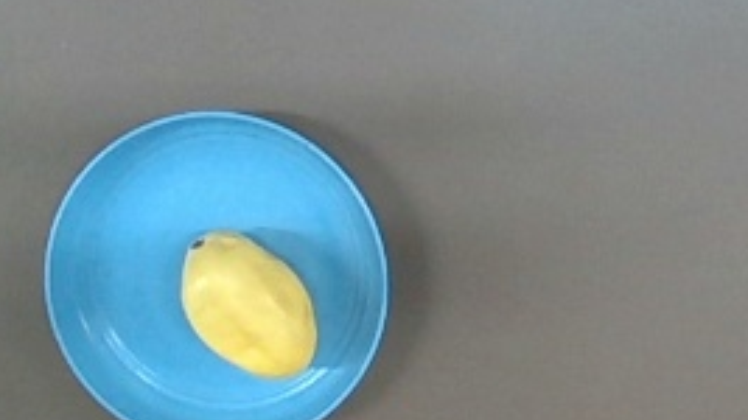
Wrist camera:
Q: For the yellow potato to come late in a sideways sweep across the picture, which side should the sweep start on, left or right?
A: Right
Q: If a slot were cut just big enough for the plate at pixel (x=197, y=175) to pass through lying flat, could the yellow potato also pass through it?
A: Yes
